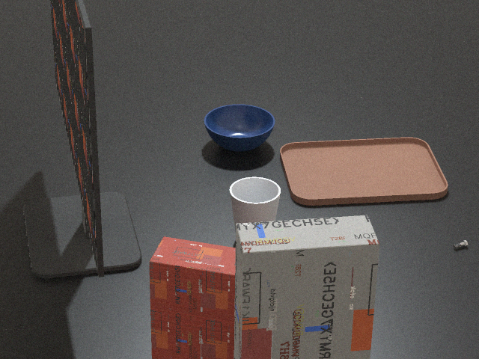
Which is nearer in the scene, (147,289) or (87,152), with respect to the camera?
(87,152)

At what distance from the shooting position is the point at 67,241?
1981 millimetres

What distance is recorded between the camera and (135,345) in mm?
1775

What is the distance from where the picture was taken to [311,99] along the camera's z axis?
7.974 feet

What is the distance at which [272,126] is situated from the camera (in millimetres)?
2234

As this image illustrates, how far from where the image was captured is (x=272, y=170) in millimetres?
2198

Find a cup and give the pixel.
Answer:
(254, 200)

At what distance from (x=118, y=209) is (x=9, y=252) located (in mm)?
199

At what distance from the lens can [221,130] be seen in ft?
7.52

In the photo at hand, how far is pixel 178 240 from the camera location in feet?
5.31

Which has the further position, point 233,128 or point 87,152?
point 233,128

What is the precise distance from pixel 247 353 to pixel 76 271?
0.52 m

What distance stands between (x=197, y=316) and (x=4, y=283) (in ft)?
1.39

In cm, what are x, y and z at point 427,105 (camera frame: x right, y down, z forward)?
(36.2, -14.3, 241.8)

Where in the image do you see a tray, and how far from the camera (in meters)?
[361,171], 2.192 meters

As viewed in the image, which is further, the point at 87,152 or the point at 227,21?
the point at 227,21

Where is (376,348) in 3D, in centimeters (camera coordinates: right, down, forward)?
(19.3, 23.9, 177.5)

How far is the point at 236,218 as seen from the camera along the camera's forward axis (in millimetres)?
1967

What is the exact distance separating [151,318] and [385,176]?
0.69 meters
